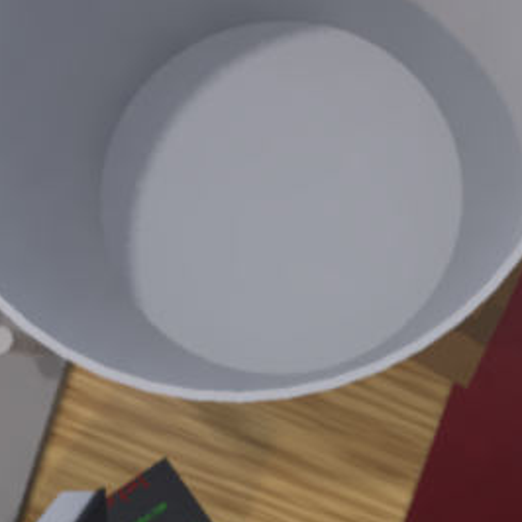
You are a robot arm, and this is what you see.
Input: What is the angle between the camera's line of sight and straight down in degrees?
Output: 11 deg
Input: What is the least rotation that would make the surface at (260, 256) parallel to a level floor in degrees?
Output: 0 deg
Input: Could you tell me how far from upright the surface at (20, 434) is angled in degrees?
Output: 90 deg
